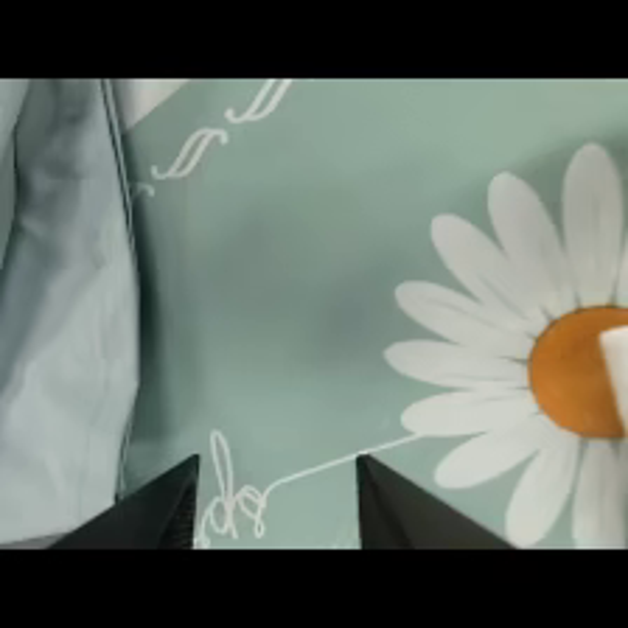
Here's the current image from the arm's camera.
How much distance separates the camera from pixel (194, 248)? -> 23.4 centimeters
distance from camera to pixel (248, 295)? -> 23.0 centimeters
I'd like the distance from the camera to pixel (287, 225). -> 21.6 centimeters
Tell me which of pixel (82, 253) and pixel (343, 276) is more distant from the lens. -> pixel (82, 253)
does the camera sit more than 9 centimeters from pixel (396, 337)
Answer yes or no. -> yes
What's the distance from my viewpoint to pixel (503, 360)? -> 19.6 centimeters
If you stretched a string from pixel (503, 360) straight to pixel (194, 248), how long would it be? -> 11.3 centimeters
